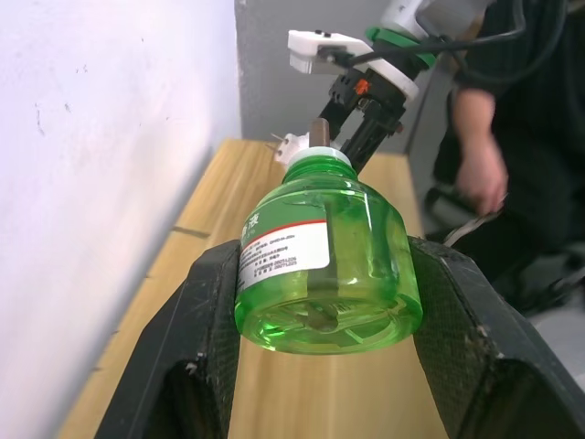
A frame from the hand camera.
distance camera the liquid bottle at (x=320, y=266)
70 millimetres
If I'm looking through this camera, how far away is point (x=171, y=338)?
61 millimetres
how far is it point (x=133, y=143) to the liquid bottle at (x=320, y=266)
340 millimetres
Report the depth value at point (x=419, y=67).
267 millimetres
